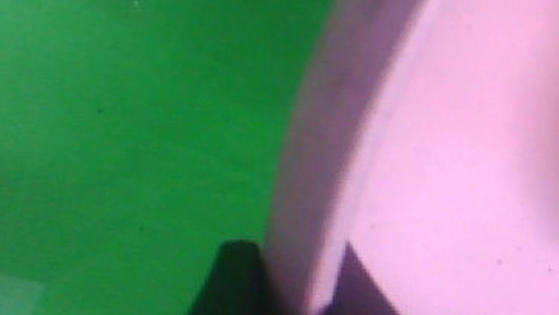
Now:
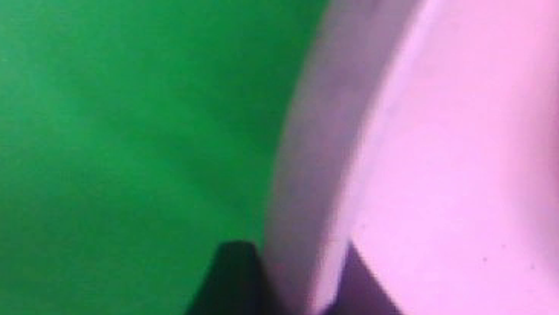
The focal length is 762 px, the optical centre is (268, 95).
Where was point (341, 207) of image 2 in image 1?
moved
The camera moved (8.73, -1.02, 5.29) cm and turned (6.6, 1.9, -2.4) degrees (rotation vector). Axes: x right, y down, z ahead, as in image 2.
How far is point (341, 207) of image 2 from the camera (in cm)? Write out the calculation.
Same point in image 1: it moved, so can't triangulate
Depth by eye ≈ 8.5 cm
